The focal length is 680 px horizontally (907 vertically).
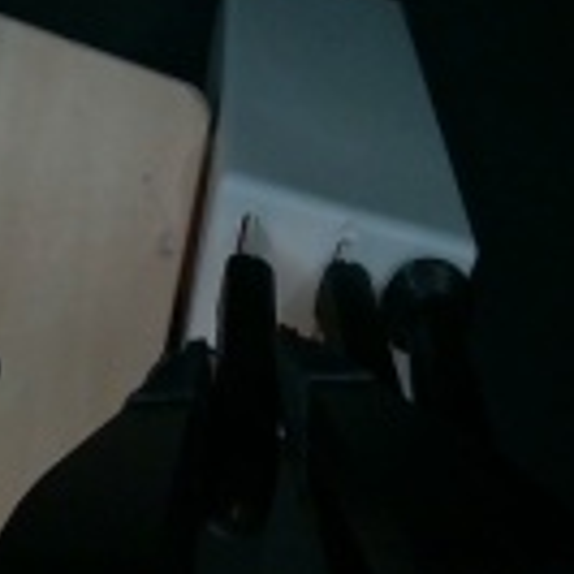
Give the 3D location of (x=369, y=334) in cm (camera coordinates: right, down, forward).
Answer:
(2.0, 0.9, 17.1)

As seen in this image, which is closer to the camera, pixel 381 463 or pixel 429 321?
pixel 381 463

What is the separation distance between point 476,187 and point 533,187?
0.027 meters

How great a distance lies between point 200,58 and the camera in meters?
0.302

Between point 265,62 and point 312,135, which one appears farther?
point 265,62

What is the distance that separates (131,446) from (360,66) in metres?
0.178

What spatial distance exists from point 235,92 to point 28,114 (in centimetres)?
6.3

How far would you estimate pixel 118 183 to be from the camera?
0.197 meters

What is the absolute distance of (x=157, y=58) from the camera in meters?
0.299

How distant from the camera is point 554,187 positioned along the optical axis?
0.332m

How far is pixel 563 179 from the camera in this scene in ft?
1.092

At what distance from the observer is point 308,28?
10.31 inches

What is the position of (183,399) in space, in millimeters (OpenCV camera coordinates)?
(-17, 14, 113)

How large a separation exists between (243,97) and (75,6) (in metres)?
0.124

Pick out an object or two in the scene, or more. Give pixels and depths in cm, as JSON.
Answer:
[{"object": "knife block", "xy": [330, 92], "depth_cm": 22.9}]

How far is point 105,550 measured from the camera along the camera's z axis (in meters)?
0.074

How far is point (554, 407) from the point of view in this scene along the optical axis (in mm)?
341

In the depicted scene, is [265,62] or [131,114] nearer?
[131,114]
